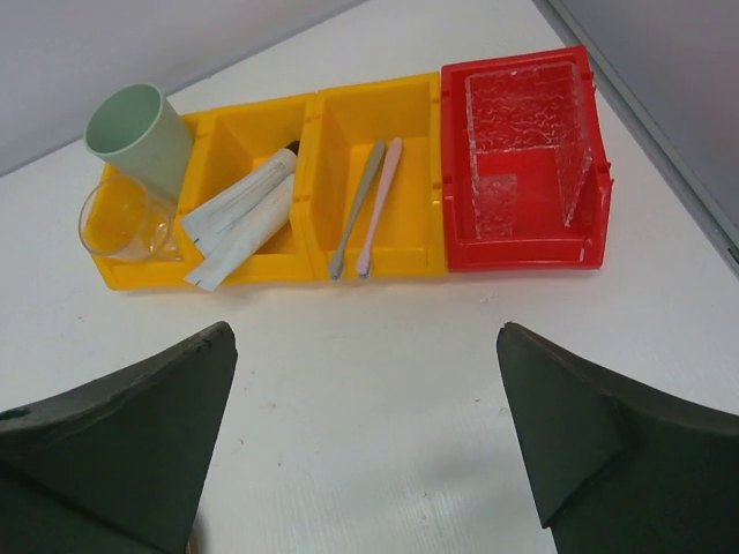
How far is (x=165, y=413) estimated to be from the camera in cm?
9.9

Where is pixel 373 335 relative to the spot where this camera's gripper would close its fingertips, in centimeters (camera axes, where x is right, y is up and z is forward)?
(0.3, -3.2, 25.9)

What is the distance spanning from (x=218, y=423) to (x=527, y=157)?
1.274 ft

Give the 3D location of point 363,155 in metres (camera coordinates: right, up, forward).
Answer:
(-0.009, 0.134, 0.481)

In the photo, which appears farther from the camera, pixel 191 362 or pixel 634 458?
pixel 191 362

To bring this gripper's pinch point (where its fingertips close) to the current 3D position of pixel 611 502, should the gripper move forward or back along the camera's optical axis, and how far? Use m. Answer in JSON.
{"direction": "back", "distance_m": 0.068}

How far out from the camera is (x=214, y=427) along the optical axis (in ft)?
0.420

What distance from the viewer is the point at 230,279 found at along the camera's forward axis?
0.432m

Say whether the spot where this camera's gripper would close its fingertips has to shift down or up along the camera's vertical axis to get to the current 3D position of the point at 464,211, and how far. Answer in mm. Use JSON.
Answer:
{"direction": "up", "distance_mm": 74}

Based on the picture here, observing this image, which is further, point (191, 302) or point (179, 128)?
point (191, 302)

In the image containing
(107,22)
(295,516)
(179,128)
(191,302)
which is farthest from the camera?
(107,22)

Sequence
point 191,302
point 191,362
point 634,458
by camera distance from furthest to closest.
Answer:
point 191,302, point 191,362, point 634,458

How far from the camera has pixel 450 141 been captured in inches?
14.34

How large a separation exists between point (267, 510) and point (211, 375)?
304mm

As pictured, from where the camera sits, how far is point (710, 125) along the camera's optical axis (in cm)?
37.3

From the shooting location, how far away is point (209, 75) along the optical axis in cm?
61.9

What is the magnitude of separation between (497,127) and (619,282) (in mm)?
176

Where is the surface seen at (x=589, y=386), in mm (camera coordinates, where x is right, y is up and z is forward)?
(45, -22, 91)

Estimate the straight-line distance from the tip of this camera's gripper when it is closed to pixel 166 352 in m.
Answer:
0.062

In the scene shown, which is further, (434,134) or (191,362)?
(434,134)

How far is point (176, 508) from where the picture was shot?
0.342 ft

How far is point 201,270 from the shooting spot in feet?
1.351

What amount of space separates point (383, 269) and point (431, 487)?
180 mm

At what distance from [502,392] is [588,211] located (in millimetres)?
156

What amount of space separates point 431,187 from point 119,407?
30.9 cm

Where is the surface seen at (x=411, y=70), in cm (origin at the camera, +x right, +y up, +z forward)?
(4.6, 24.0, 51.3)

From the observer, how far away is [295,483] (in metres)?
0.379
